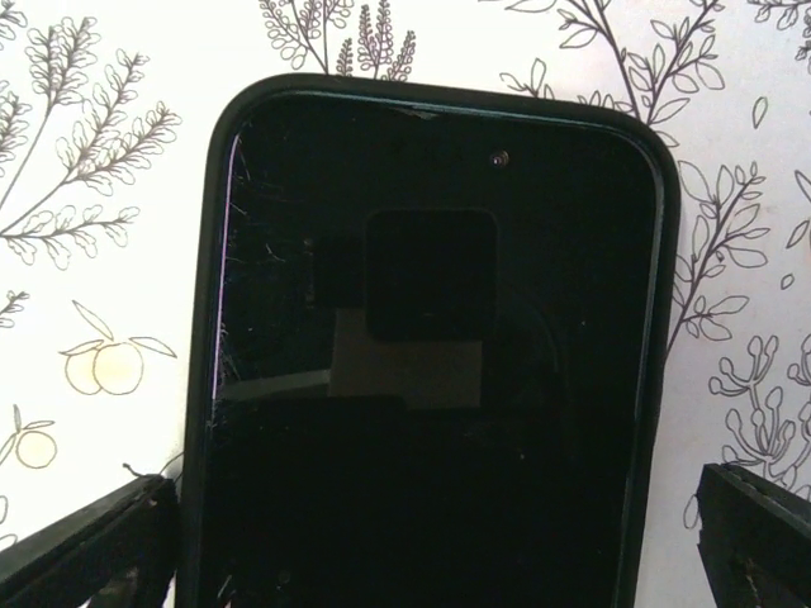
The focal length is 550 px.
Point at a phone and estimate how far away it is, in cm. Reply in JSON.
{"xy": [432, 317], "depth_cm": 9.3}
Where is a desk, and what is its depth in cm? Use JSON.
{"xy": [20, 152], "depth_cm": 9.1}
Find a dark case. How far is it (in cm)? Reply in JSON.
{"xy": [202, 380], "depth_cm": 9.4}
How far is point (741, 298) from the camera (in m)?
0.10
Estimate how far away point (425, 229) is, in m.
0.09
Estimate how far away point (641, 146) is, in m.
0.09
